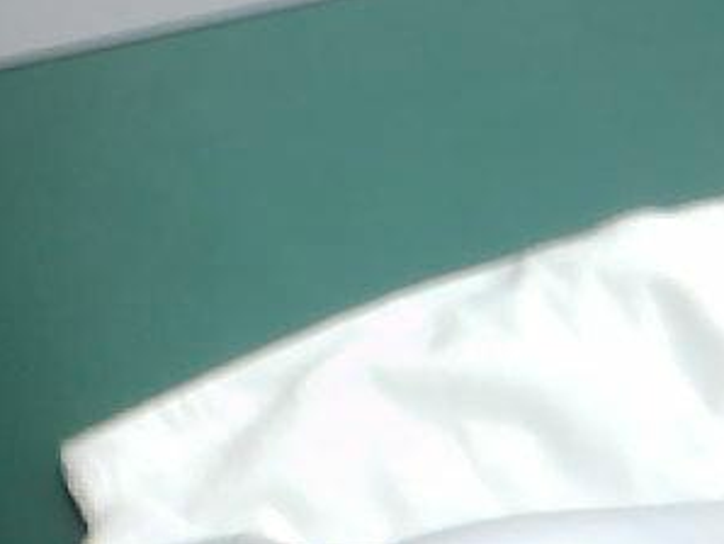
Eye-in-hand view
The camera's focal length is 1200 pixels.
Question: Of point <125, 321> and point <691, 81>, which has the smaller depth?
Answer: point <125, 321>

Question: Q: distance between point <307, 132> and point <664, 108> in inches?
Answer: 5.2

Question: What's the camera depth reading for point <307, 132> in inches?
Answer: 16.9

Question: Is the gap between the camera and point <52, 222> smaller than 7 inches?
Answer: no

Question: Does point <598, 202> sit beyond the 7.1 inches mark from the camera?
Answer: yes

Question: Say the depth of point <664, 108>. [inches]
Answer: 17.9

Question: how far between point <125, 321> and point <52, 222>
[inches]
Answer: 1.8

